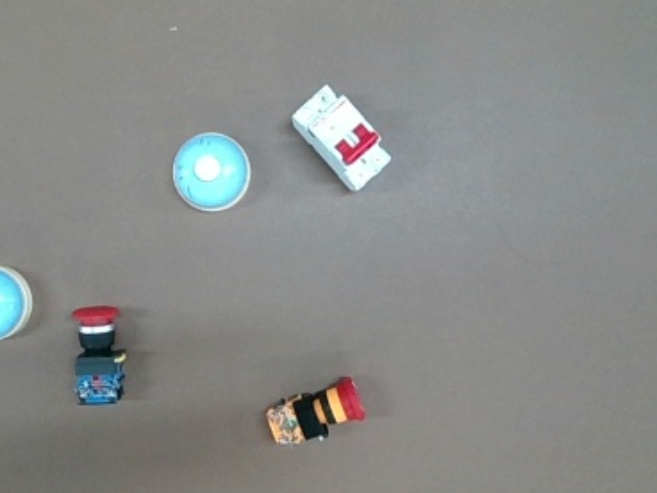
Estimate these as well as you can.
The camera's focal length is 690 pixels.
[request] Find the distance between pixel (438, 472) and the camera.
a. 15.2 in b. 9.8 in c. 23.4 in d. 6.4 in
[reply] c. 23.4 in
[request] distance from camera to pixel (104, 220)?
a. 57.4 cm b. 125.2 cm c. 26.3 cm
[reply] a. 57.4 cm
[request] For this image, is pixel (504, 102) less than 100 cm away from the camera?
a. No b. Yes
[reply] b. Yes
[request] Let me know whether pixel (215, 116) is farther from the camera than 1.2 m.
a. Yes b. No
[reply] b. No
